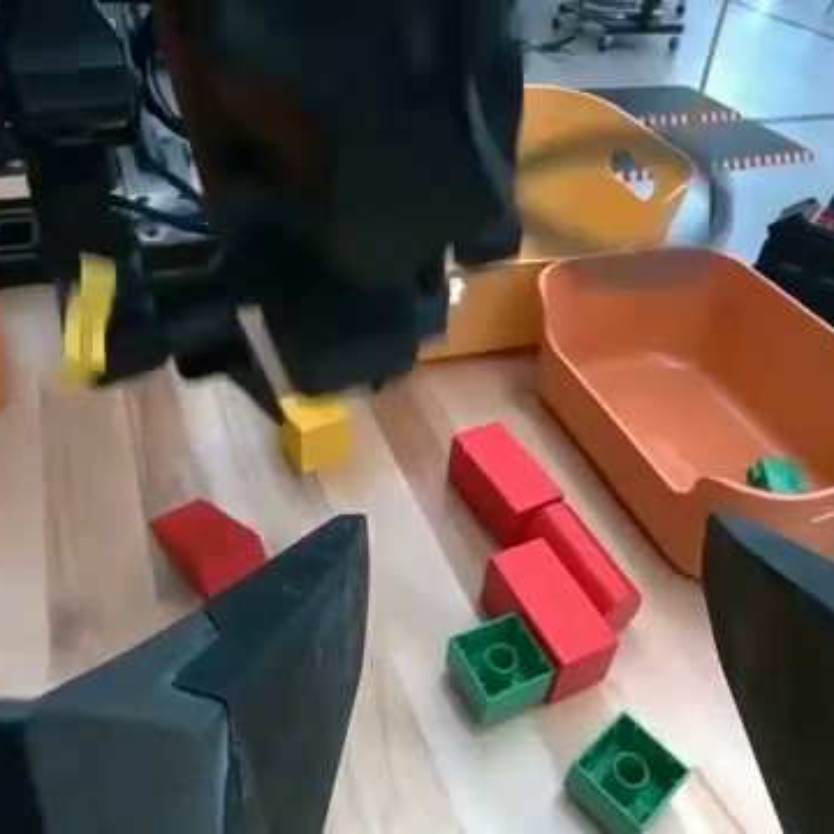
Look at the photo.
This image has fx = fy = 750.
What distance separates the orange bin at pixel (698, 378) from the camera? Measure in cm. 49.7 cm
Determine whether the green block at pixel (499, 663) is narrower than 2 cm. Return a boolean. False
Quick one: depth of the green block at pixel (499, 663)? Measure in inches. 12.3 in
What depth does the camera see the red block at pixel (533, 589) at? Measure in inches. 12.7 in
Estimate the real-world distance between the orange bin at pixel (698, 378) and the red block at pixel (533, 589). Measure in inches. 9.4 in
